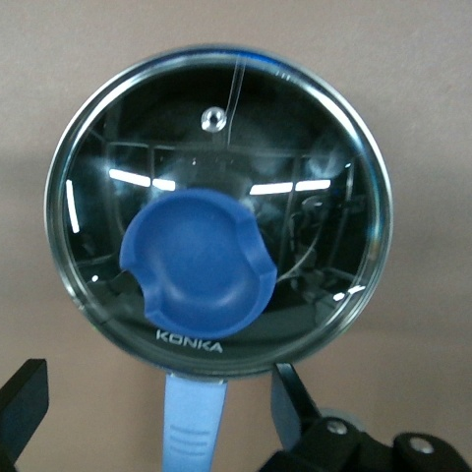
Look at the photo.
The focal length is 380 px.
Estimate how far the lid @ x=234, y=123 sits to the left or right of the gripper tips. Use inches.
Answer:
1.3 inches right
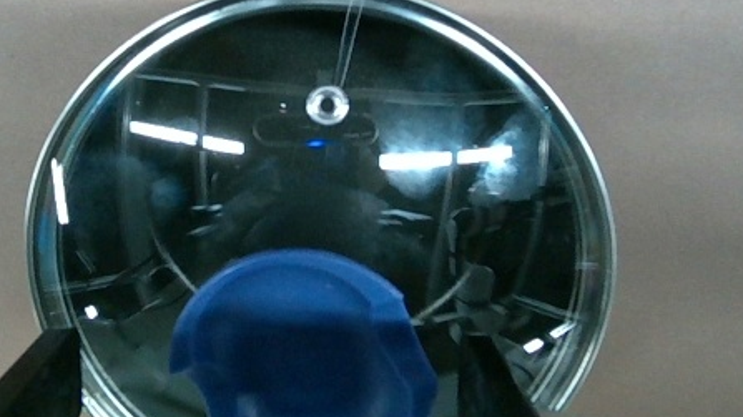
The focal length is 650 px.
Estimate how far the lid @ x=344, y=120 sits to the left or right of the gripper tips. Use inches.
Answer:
0.8 inches right
